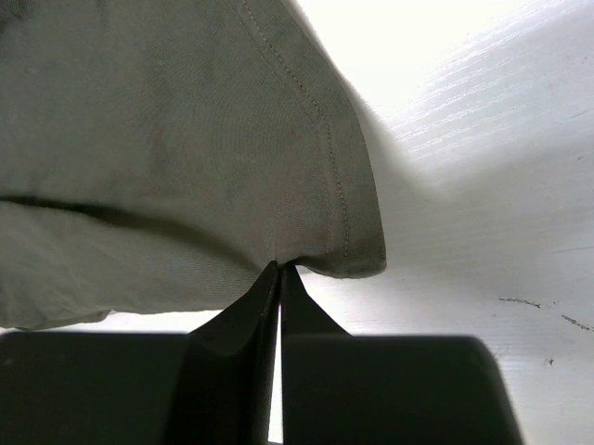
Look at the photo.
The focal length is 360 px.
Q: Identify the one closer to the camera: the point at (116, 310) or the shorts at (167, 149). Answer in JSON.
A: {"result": "shorts at (167, 149)"}
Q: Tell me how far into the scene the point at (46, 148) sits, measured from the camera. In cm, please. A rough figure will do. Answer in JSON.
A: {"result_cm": 23}
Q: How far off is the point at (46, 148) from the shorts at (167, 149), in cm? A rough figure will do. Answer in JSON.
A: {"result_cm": 11}
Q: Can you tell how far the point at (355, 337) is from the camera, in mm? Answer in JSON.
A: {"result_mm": 34}
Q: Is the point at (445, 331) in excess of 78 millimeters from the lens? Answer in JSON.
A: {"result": true}
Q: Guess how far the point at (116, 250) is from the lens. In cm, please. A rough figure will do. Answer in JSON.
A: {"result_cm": 24}
